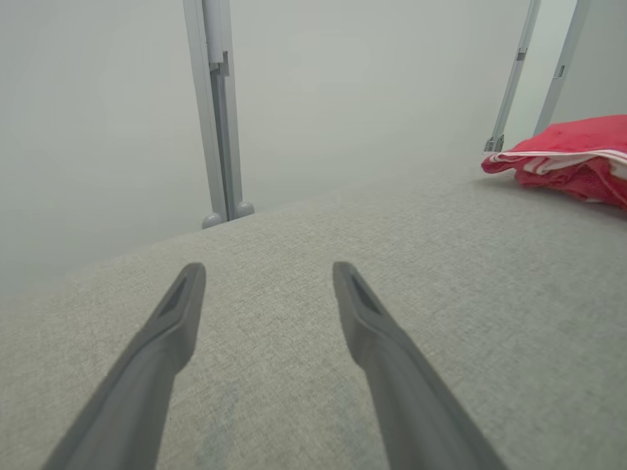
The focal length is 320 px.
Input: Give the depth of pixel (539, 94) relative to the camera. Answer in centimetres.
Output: 110.8 cm
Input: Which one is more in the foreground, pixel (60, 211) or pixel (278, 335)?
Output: Pixel (278, 335)
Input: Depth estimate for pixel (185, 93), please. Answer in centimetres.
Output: 48.0 cm
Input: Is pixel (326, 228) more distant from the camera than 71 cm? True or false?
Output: False
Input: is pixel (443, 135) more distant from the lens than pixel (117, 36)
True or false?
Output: True
